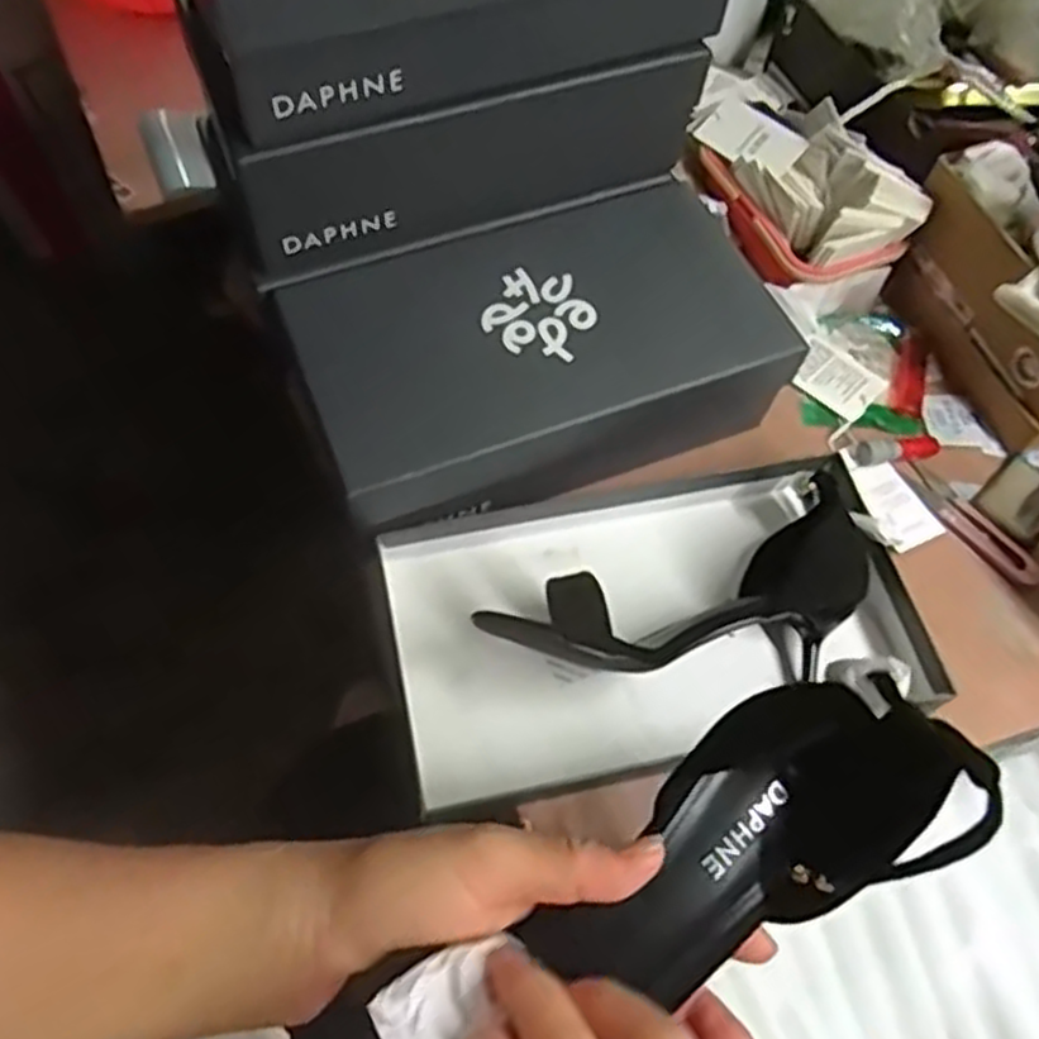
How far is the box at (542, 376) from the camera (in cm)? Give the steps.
Opposite edges: (318, 423), (770, 296)
True span ≈ 30.9 cm
Span in the image = √((770 - 318)² + (423 - 296)²) = 470 px
Focal length ≈ 900 px
Distance from the camera = focal length × true span / span in the image = 900 × 30.9 / 470 = 59.2 cm
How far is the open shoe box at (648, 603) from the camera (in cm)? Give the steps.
Opposite edges: (399, 687), (900, 577)
True span ≈ 30.5 cm
Span in the image = √((900 - 399)² + (687 - 577)²) = 513 px
Distance from the camera = focal length × true span / span in the image = 900 × 30.5 / 513 = 53.5 cm
